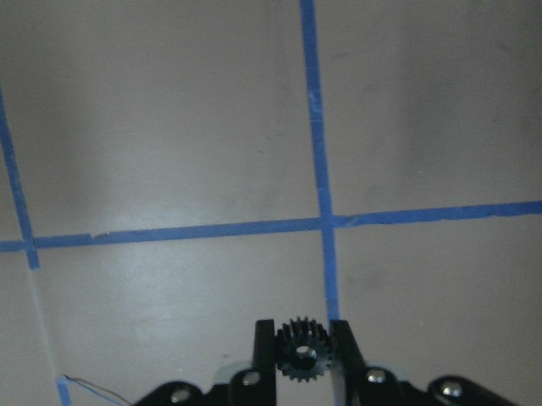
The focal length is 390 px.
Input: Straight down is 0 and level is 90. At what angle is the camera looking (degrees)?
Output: 13
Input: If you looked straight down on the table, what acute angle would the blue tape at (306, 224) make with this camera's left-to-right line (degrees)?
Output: 5
